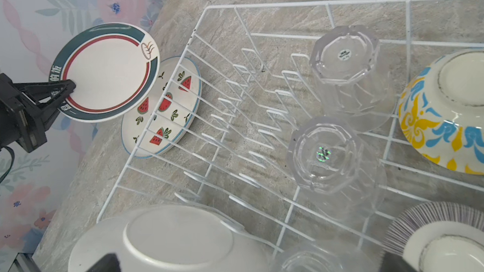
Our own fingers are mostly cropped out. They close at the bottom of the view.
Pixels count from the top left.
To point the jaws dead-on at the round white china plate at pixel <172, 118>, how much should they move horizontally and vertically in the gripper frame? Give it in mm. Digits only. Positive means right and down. -140, 152
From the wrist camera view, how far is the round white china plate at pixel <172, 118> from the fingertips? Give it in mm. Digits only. 444
